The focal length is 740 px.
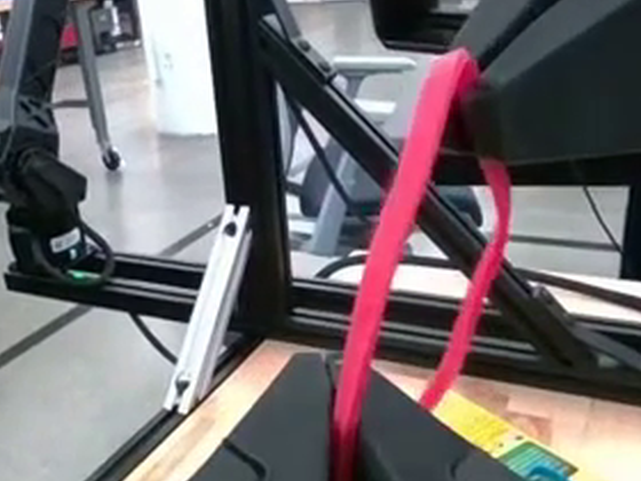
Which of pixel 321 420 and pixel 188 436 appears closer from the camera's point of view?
pixel 321 420

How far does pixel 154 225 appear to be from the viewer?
10.131ft

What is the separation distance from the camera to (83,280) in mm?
650

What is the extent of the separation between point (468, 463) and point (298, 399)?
0.073ft

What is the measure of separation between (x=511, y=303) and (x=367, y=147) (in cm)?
13.5

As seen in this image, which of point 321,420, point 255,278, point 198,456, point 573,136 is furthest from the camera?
point 255,278

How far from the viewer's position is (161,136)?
14.375ft

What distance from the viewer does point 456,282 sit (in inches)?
24.26

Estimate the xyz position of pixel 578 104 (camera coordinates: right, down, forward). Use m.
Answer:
(0.034, -0.018, 0.104)

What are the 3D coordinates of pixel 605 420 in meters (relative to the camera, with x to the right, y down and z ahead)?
(0.168, 0.107, 0.456)

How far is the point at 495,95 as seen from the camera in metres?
0.098

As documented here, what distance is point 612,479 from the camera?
41.0cm

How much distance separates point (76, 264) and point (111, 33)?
481.4 centimetres

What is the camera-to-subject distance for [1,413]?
6.320ft

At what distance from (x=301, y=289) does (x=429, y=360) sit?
0.124 metres

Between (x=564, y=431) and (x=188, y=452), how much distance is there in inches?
8.81

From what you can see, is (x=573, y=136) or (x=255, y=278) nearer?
(x=573, y=136)

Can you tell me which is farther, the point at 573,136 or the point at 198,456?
the point at 198,456

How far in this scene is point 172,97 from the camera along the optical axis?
3.891 metres

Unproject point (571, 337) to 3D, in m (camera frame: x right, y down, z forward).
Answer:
(0.154, 0.061, 0.476)

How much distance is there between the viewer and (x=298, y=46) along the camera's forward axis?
1.581 feet

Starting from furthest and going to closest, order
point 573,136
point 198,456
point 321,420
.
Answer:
point 198,456 → point 573,136 → point 321,420

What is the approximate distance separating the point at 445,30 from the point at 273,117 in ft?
1.045
